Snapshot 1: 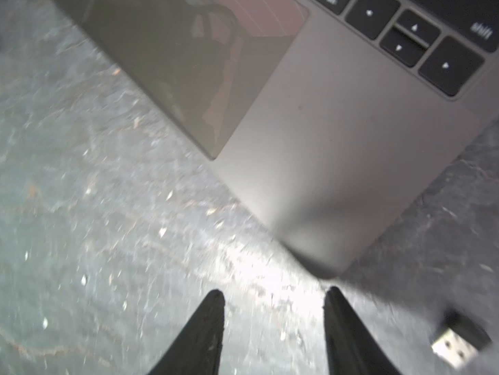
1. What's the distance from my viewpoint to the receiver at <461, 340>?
roughly 0.095 m
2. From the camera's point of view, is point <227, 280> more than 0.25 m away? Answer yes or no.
no
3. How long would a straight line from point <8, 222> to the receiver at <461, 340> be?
roughly 0.362 m
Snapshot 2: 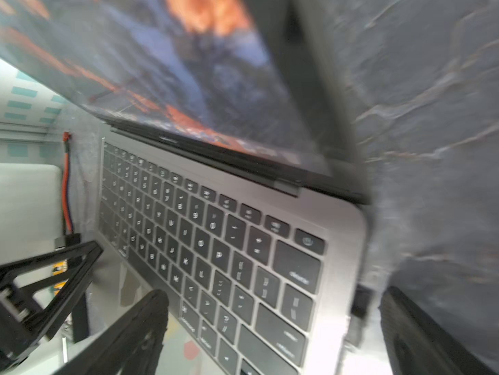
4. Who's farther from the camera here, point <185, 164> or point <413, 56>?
point <185, 164>
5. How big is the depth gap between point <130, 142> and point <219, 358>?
roughly 0.077 m
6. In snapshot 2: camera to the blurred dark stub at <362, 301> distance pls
roughly 0.097 m
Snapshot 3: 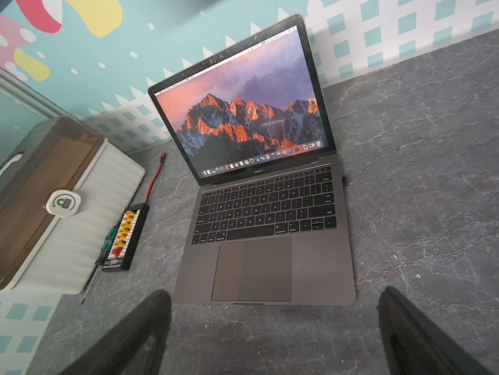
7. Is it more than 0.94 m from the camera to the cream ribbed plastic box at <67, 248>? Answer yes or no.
no
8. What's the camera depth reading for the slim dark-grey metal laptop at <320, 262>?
roughly 0.316 m
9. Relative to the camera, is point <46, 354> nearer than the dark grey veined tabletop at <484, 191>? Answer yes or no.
no
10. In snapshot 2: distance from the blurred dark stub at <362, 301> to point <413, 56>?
roughly 0.095 m
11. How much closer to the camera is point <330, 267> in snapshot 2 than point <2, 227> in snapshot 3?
0.372 m
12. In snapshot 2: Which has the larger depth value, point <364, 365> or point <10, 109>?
point <10, 109>
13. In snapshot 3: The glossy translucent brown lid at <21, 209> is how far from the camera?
roughly 0.490 m
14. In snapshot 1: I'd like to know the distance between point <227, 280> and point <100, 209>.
roughly 0.117 m
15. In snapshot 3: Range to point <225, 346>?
roughly 0.346 m
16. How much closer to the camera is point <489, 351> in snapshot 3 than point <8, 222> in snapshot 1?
0.047 m
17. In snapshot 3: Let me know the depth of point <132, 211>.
roughly 0.602 m
